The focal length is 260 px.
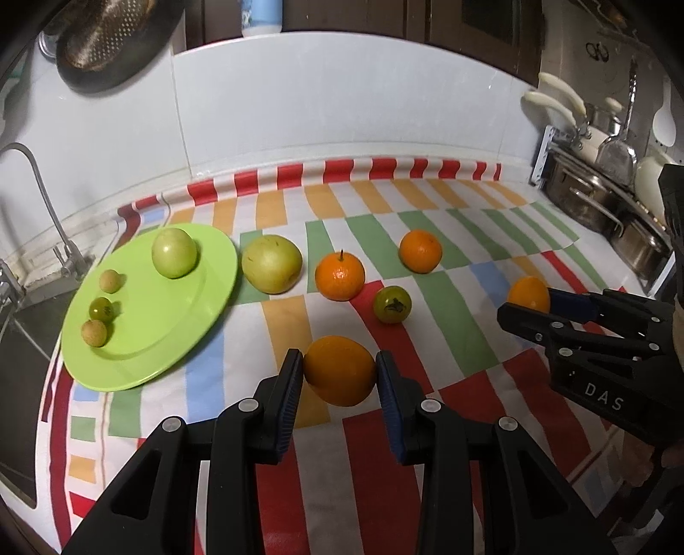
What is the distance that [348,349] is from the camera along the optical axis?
11.3 cm

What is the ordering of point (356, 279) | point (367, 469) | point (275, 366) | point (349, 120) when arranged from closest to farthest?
point (367, 469)
point (275, 366)
point (356, 279)
point (349, 120)

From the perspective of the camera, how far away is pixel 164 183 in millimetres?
322

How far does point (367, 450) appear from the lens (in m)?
0.136

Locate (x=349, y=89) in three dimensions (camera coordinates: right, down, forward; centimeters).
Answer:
(1.5, -29.5, 30.4)

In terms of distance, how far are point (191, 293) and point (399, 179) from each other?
357 millimetres

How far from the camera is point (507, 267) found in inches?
10.05

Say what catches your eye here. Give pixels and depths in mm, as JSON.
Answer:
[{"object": "green persimmon", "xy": [392, 304], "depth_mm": 188}, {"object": "white tiled wall", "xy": [343, 106], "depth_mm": 323}, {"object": "green apple", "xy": [174, 252], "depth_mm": 212}, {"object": "large pear", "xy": [271, 262], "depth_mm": 196}, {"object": "green plate", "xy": [171, 333], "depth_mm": 180}]

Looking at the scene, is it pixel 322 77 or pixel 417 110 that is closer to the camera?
pixel 322 77

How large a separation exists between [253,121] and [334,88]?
0.414 feet

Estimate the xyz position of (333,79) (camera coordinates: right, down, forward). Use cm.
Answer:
(-0.8, -30.4, 28.8)

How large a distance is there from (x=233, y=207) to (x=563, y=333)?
38.3 centimetres

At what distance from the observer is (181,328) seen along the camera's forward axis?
0.181 m

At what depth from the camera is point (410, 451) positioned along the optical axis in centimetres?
6.4

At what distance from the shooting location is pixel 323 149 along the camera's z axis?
1.197 feet

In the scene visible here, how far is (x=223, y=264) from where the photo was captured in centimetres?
22.7

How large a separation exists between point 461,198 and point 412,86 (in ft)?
0.668

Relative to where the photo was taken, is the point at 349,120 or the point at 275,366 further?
the point at 349,120
